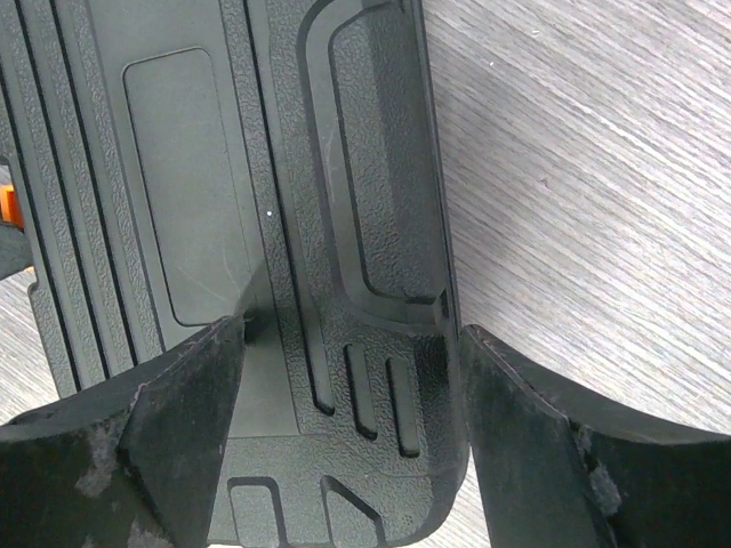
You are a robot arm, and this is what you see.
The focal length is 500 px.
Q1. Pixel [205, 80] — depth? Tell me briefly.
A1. Estimated at 14.1 cm.

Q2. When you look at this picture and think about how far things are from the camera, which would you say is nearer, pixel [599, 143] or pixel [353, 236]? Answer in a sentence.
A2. Pixel [353, 236] is the nearer one.

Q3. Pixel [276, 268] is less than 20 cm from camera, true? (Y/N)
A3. Y

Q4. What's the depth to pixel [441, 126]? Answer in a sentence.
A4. That's 19.4 cm.

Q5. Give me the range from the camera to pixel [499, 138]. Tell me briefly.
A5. Depth: 19.0 cm.

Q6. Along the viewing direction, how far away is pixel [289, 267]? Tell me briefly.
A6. 14.6 cm or so.

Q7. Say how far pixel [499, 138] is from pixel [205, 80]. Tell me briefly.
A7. About 11.0 cm apart.

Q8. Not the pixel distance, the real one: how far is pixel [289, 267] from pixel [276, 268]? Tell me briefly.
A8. Roughly 0.4 cm in a straight line.

